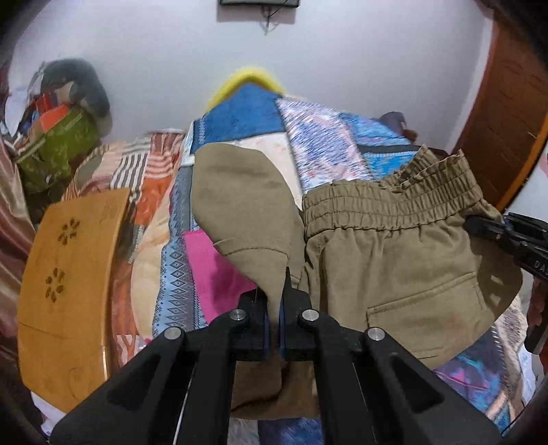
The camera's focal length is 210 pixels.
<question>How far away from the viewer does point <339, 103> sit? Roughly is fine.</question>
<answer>approx. 123 cm</answer>
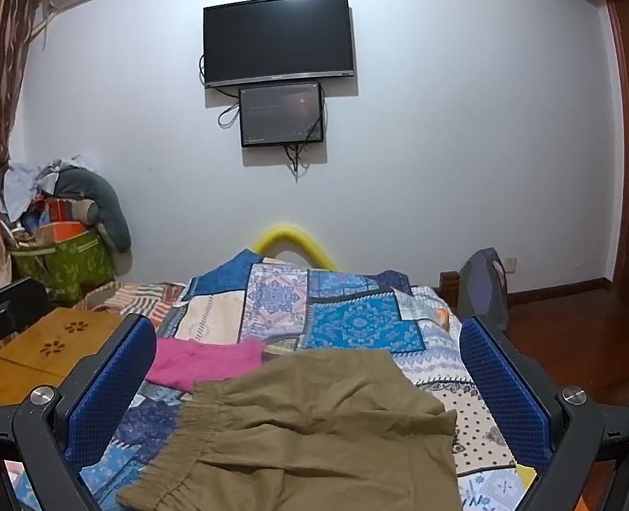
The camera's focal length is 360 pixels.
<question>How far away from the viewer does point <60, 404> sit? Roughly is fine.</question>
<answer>approx. 7 cm</answer>
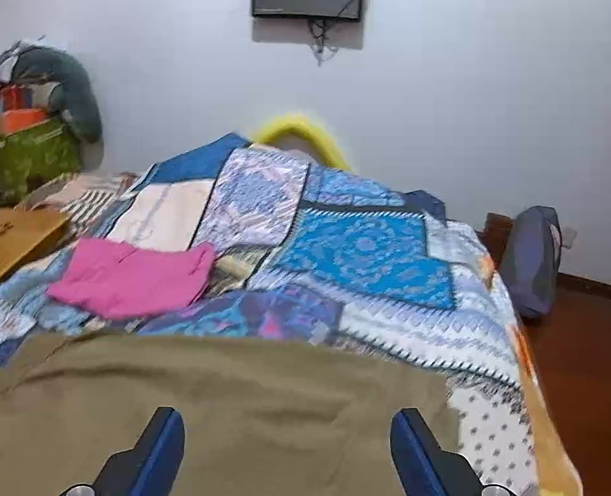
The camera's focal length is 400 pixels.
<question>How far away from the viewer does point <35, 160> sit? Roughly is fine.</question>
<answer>approx. 140 cm</answer>
